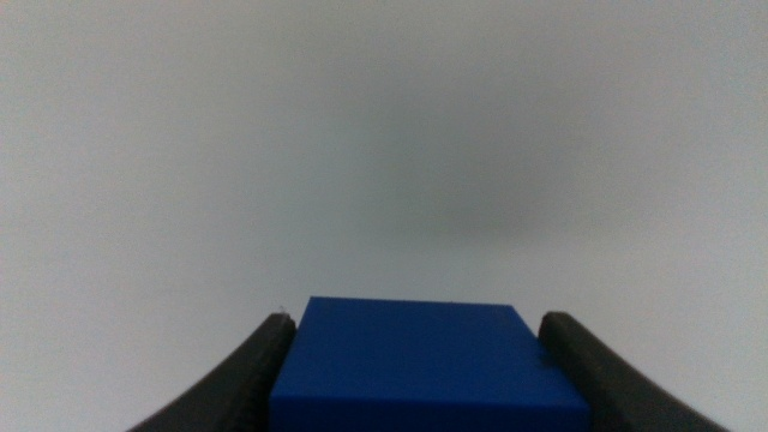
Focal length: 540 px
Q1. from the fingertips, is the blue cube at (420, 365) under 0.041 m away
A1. yes

